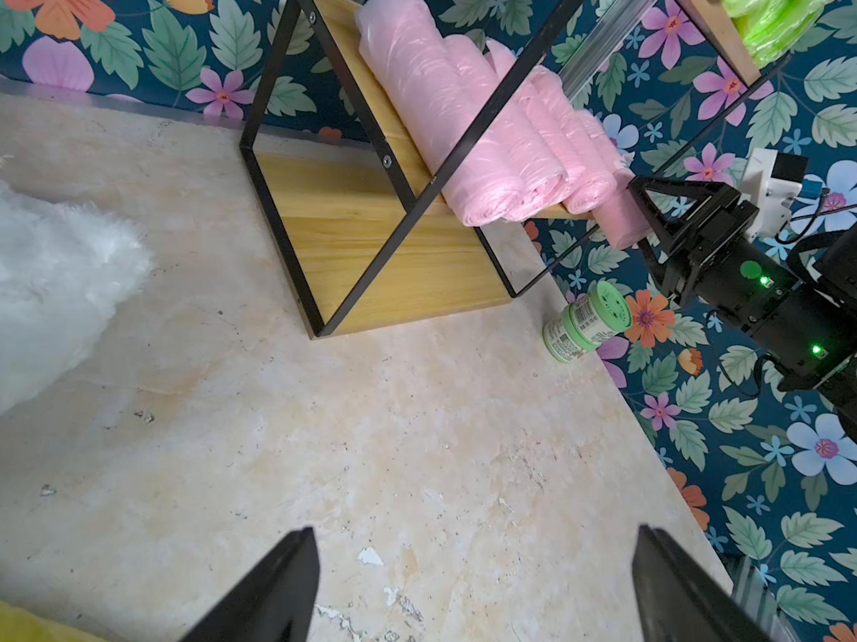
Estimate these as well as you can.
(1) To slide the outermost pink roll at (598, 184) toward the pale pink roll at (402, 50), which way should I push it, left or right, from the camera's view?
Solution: Left.
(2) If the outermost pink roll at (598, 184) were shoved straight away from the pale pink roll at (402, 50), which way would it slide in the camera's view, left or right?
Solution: Right.
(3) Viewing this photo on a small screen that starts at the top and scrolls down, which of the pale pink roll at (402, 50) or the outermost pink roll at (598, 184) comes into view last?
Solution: The outermost pink roll.
